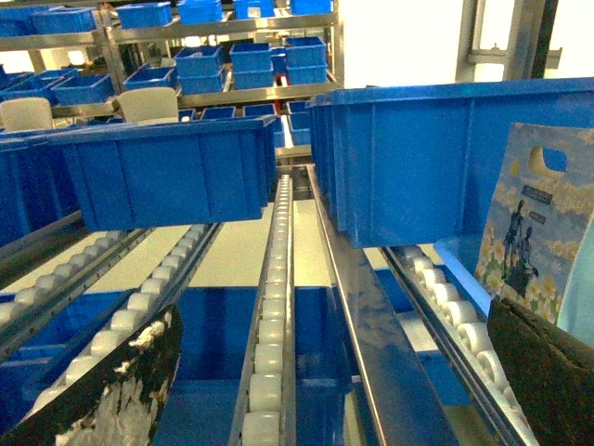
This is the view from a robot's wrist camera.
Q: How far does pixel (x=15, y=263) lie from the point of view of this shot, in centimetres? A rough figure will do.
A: 55
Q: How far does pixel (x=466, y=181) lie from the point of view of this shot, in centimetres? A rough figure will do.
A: 40
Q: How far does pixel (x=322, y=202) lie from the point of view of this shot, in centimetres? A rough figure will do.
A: 65
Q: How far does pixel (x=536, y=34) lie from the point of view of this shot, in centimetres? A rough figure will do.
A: 79
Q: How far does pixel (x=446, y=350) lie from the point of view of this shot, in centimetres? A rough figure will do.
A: 32
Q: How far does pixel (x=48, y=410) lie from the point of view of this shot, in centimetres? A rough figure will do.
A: 6
